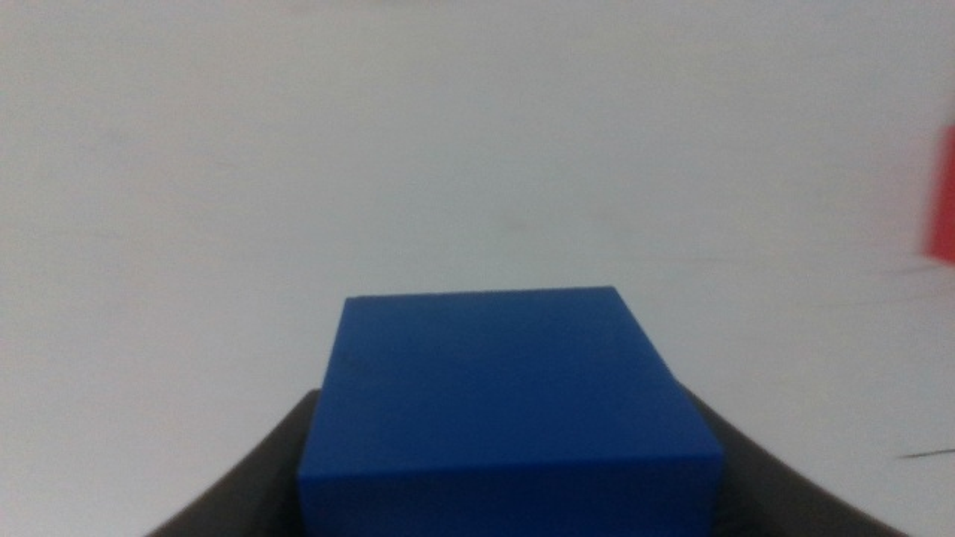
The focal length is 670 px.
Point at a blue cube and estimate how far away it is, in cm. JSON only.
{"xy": [509, 425], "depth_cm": 9.4}
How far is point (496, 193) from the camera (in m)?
0.255
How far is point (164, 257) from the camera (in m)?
0.249
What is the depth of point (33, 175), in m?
0.237
